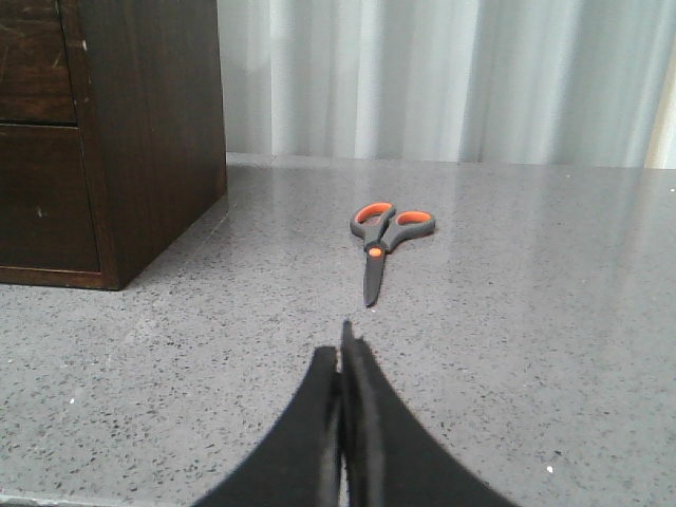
Q: Does the surface at <513, 338> lie farther from the camera than the scissors near <378, 237>?
A) No
B) Yes
A: A) No
Q: Camera distance of the surface at <546, 42>?
A) 1.40 meters
B) 0.99 meters
C) 0.70 meters
A: C) 0.70 meters
Q: What depth would a depth sensor at the camera report for the surface at <85, 439>?
A) 0.09 meters
B) 0.37 meters
C) 0.15 meters
D) 0.23 meters
A: D) 0.23 meters
Q: Determine whether the surface at <192, 264> or the surface at <536, 29> is closer to the camera.
A) the surface at <536, 29>
B) the surface at <192, 264>
A: B) the surface at <192, 264>
Q: which is nearer, the surface at <431, 255> or the surface at <70, 52>
A) the surface at <70, 52>
B) the surface at <431, 255>
A: A) the surface at <70, 52>
Q: Work out how far the scissors near <378, 237> is from the surface at <546, 42>.
A) 0.85 meters
B) 0.22 meters
C) 0.43 meters
D) 1.68 meters
A: C) 0.43 meters
